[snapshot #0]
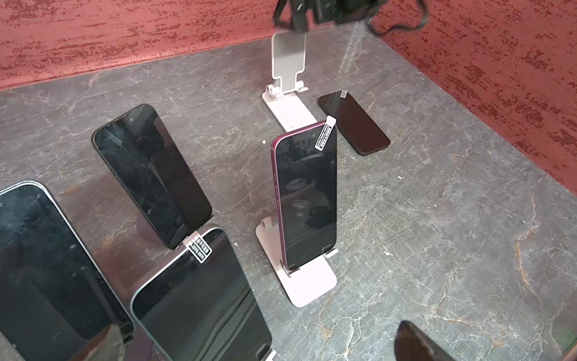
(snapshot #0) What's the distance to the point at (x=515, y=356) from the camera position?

The camera is separated from the point at (x=515, y=356) by 35.2 centimeters.

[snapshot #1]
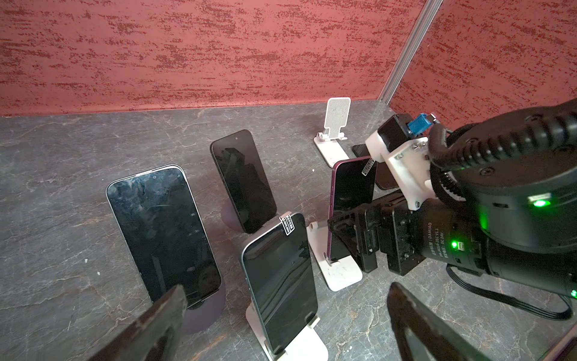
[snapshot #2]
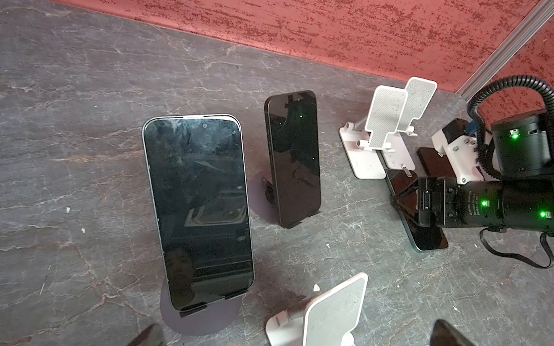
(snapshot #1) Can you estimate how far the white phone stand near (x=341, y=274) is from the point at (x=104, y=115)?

The distance from the point at (x=104, y=115) to the white phone stand near (x=341, y=274) is 62.6 centimeters.

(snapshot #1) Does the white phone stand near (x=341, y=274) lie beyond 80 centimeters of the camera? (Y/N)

N.

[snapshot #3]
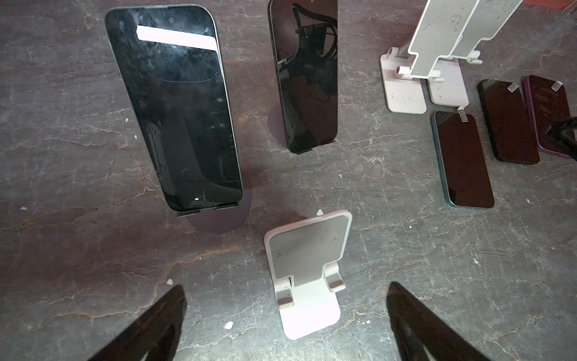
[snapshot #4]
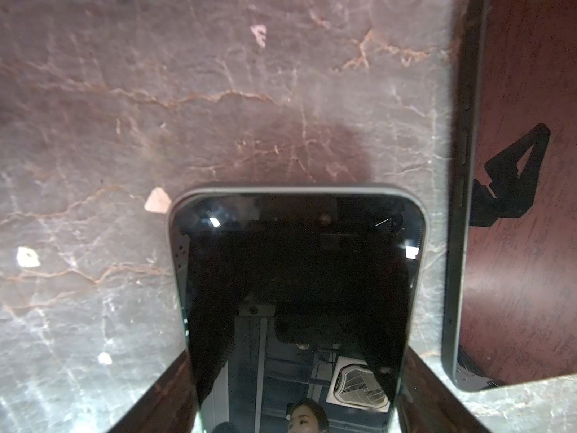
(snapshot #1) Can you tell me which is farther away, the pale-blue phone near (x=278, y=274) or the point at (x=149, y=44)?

Depth comparison of the pale-blue phone near (x=278, y=274) and the point at (x=149, y=44): the farther is the point at (x=149, y=44).

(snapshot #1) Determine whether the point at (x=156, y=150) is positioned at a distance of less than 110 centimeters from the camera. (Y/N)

Y.

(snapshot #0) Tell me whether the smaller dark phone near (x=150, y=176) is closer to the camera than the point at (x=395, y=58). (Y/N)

Y.

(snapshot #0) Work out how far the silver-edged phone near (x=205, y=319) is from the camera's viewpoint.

The estimated depth of the silver-edged phone near (x=205, y=319) from the camera is 18.7 centimeters.

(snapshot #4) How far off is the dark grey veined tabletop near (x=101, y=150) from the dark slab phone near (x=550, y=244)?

From the dark slab phone near (x=550, y=244) to the dark grey veined tabletop near (x=101, y=150) it is 16.6 centimeters.

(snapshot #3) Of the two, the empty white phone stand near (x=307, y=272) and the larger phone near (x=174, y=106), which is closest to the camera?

From the camera's viewpoint, the closer of the empty white phone stand near (x=307, y=272) and the larger phone near (x=174, y=106) is the larger phone.

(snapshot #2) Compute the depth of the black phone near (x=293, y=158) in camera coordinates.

The depth of the black phone near (x=293, y=158) is 31.1 centimeters.

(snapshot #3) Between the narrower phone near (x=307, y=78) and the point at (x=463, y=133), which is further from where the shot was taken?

When the point at (x=463, y=133) and the narrower phone near (x=307, y=78) are compared by camera distance, the farther is the point at (x=463, y=133).

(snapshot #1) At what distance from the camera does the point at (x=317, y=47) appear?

Relative to the camera, the point at (x=317, y=47) sits at a depth of 60.9 centimeters.

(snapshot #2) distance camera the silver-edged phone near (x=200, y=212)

The distance from the camera to the silver-edged phone near (x=200, y=212) is 21.7 centimeters.

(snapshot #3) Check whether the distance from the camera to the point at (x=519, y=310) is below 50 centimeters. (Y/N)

Y.

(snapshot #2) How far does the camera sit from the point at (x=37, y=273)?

The distance from the camera to the point at (x=37, y=273) is 26.6 centimeters.

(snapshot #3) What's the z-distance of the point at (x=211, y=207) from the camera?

The camera depth at the point at (x=211, y=207) is 19.4 centimeters.

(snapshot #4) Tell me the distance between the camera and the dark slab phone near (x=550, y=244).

The dark slab phone near (x=550, y=244) appears at a camera distance of 9.3 centimeters.

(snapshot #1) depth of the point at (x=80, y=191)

Seen from the camera, the point at (x=80, y=191) lies at a depth of 35.9 centimeters.

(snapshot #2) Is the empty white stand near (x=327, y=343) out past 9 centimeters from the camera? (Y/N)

Y.

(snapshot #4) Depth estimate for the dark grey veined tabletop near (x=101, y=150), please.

The camera depth at the dark grey veined tabletop near (x=101, y=150) is 7.9 centimeters.

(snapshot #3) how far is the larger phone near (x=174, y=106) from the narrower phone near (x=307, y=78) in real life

The Euclidean distance from the narrower phone near (x=307, y=78) to the larger phone near (x=174, y=106) measures 13.5 centimeters.

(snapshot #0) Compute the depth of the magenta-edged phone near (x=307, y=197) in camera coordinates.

In camera coordinates, the magenta-edged phone near (x=307, y=197) has a depth of 27.8 centimeters.

